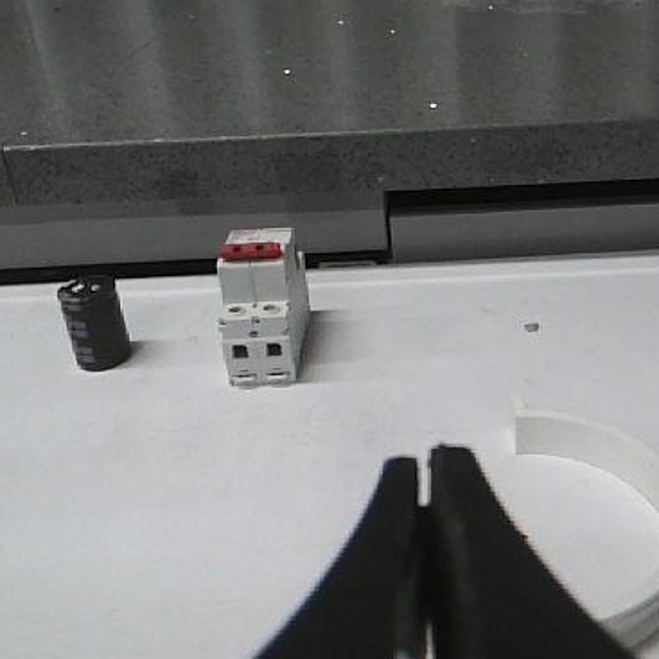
(1) length the small black cylinder @ <90, 300> please
No need to be exact. Tell me briefly.
Solution: Roughly 53 millimetres at its longest.
(2) Work out how far the small black cylinder @ <90, 300> is from the camera's viewpoint. No need to be exact. Answer in a sentence.
Solution: It's 474 millimetres away.
